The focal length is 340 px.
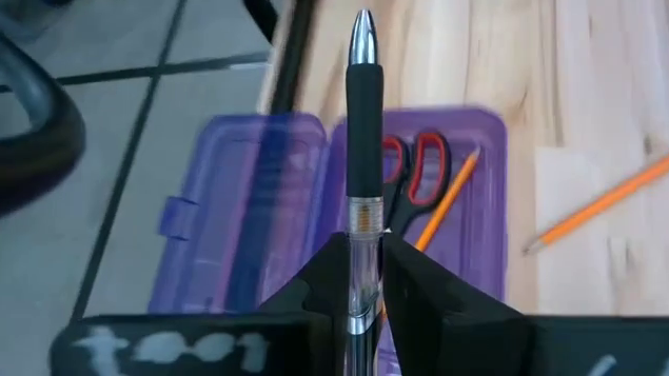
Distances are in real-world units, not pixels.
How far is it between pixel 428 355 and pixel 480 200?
8.70 inches

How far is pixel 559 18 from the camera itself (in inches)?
11.52

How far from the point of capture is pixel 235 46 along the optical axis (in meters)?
1.574

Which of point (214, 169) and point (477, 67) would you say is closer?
point (477, 67)

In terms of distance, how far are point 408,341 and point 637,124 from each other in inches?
10.97

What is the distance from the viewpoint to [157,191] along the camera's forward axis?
1.423 metres

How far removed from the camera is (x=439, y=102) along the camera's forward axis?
0.307 metres

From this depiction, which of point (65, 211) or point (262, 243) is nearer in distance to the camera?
point (262, 243)

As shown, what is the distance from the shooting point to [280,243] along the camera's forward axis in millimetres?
310

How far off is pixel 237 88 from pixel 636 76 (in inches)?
55.41

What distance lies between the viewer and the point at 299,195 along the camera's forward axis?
0.318 m

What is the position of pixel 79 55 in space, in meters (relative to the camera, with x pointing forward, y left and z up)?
(2.002, 1.498, 0.780)

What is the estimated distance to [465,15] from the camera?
12.82 inches

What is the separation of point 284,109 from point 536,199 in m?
0.242

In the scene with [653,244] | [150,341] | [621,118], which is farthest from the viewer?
[621,118]

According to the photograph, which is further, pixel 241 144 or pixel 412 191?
pixel 241 144

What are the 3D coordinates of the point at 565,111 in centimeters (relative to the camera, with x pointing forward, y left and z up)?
(26.7, -18.3, 6.1)

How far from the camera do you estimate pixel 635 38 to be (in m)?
0.266

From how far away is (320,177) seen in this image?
0.280 meters

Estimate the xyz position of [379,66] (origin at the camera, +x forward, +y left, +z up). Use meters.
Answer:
(0.103, -0.014, 0.037)

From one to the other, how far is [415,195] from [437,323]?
0.224 metres

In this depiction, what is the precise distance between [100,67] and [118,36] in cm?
21.3

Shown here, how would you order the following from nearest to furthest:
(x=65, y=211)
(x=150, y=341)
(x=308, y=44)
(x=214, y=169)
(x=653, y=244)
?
(x=150, y=341)
(x=653, y=244)
(x=214, y=169)
(x=308, y=44)
(x=65, y=211)
